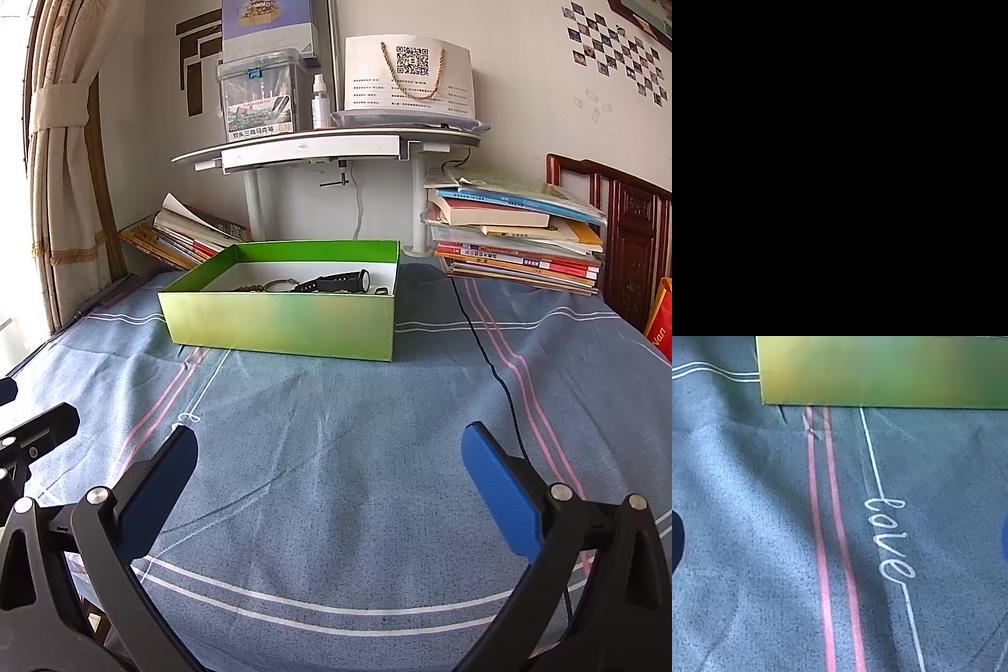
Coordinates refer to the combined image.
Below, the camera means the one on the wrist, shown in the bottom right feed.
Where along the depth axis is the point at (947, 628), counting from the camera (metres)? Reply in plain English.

The point at (947, 628) sits about 0.200 meters away.

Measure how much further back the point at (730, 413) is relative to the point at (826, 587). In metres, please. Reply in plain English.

It's 0.096 meters farther away.

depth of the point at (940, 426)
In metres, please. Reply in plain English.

Its depth is about 0.318 meters.

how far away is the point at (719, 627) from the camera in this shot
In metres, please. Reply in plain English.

About 0.198 meters.

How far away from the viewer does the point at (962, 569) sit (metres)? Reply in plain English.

Close to 0.225 meters.

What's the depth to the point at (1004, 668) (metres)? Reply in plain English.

Roughly 0.182 meters.

